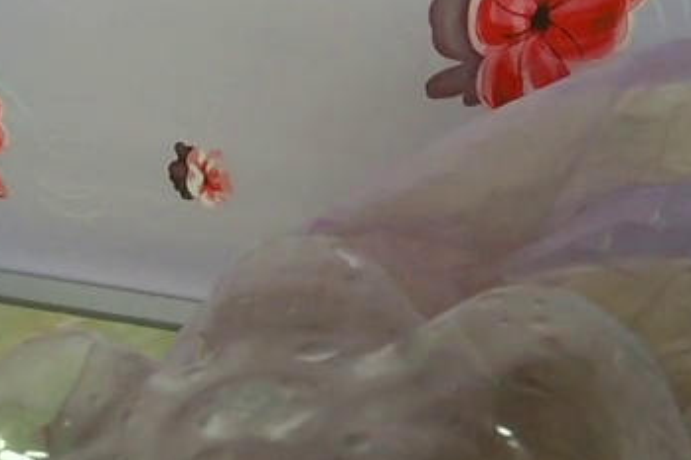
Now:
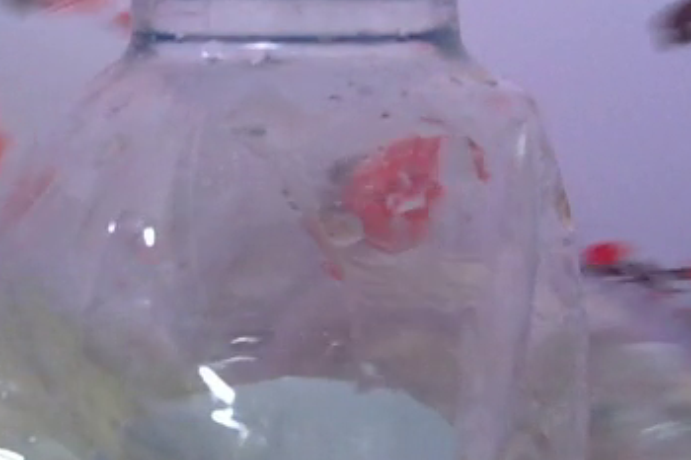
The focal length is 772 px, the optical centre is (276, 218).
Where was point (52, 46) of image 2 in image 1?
out of view
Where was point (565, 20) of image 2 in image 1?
out of view
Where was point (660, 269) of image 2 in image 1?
out of view
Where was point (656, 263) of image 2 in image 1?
out of view
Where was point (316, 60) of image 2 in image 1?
out of view
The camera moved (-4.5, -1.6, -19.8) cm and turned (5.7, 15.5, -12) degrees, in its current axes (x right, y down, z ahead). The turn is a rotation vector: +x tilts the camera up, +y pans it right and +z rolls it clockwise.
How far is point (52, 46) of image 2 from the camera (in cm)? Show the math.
Match in image 1: out of view, so can't triangulate
Estimated depth: about 52.9 cm
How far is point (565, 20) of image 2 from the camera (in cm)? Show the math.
Match in image 1: out of view, so can't triangulate
Estimated depth: about 47.9 cm
